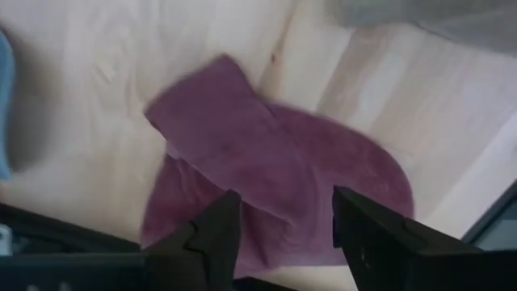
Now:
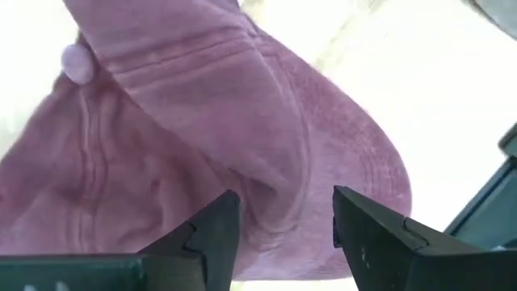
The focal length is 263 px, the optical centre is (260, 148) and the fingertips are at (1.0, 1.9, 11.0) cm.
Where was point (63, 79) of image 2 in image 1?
[168, 157]
